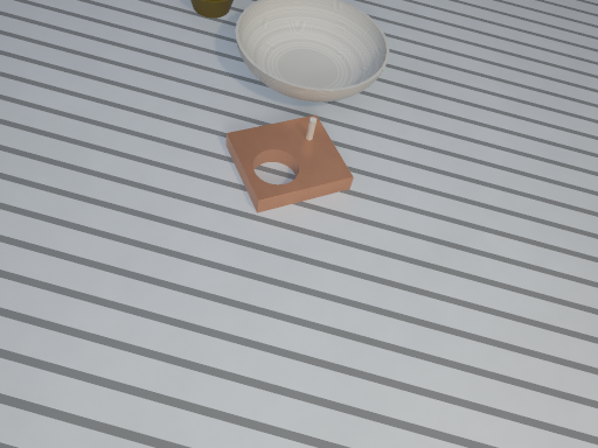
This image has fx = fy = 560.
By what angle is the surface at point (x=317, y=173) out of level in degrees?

0°

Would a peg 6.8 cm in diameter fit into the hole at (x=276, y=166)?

nope

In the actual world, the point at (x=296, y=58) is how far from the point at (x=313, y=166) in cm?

16.5 cm

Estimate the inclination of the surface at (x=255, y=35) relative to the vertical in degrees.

45°

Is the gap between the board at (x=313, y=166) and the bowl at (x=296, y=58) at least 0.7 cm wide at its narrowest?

yep

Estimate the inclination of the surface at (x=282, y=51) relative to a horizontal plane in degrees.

3°

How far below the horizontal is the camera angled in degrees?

54°

